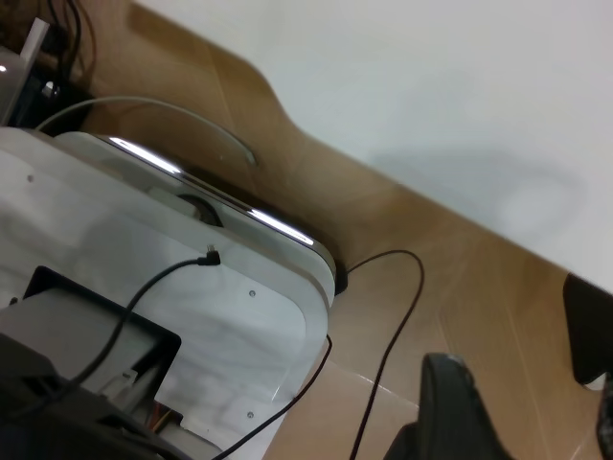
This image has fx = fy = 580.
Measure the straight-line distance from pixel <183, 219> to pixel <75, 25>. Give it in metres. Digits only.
1.01
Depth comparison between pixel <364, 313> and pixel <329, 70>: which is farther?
pixel <364, 313>
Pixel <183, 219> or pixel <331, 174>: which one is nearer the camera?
pixel <183, 219>
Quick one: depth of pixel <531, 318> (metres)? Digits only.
1.53
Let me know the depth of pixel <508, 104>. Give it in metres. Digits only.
0.38
